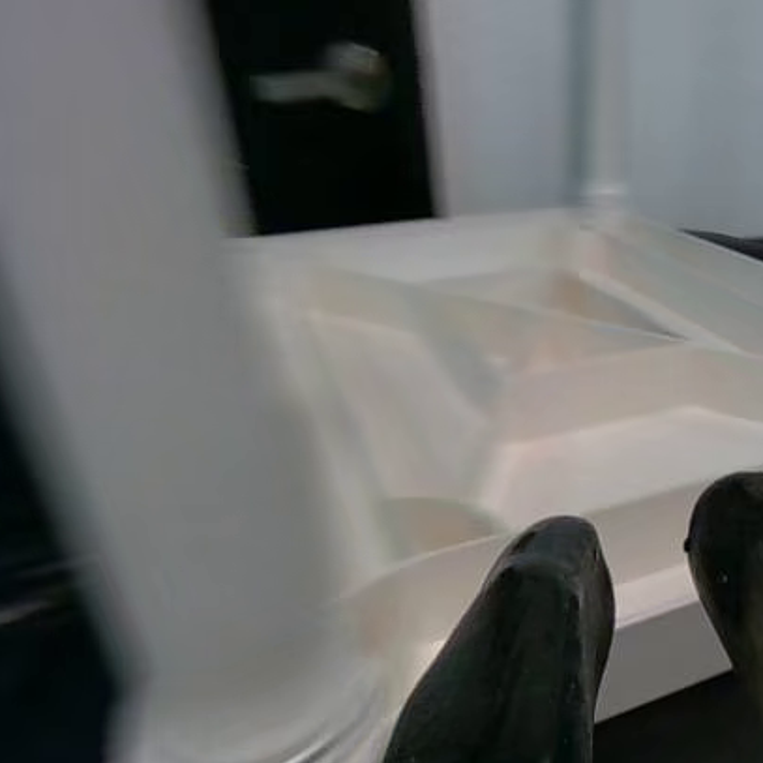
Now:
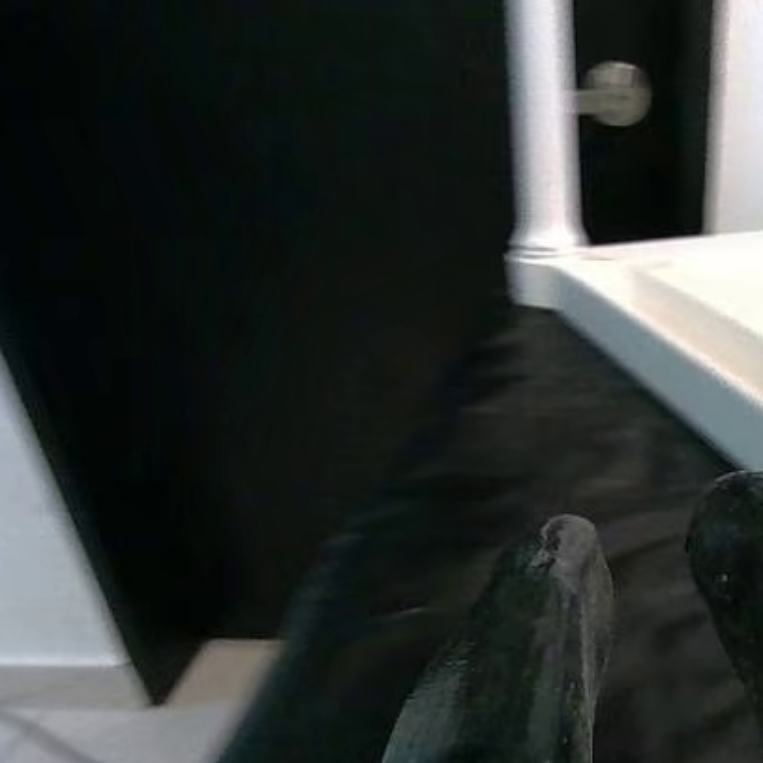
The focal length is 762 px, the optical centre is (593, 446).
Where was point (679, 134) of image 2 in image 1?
[406, 118]
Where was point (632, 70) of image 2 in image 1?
[365, 52]
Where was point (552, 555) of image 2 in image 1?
on the gripper
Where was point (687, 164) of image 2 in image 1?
[414, 149]
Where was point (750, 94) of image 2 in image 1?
[468, 77]
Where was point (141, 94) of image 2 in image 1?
out of view
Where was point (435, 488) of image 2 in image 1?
out of view
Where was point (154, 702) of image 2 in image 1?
out of view
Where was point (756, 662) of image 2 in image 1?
on the gripper
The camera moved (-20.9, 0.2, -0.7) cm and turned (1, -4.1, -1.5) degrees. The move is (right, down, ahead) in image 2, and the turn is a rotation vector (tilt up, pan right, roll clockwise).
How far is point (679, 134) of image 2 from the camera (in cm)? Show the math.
Match in image 1: (406, 118)
Lens distortion: small
Corrected for the turn = (406, 118) rotated by (-1, 4.1, 1.5) degrees = (472, 134)
Disparity in x = 472 - 679 = -207 px
Pixels from centre = 472 - 593 = -121 px
Depth = (focal length × move right - pixels from centre × move ahead) / disparity = (762 × (-20.9) - (-121) × (-0.7)) / (-207) = (-15925.8 - 84.7) / (-207) = -16010.5 / (-207) = 77.3 cm
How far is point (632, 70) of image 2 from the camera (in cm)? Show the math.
Match in image 1: (365, 52)
Lens distortion: small
Corrected for the turn = (365, 52) rotated by (-1, 4.1, 1.5) degrees = (435, 71)
Disparity in x = 435 - 632 = -197 px
Pixels from centre = 435 - 593 = -158 px
Depth = (focal length × move right - pixels from centre × move ahead) / disparity = (762 × (-20.9) - (-158) × (-0.7)) / (-197) = (-15925.8 - 110.6) / (-197) = -16036.4 / (-197) = 81.4 cm
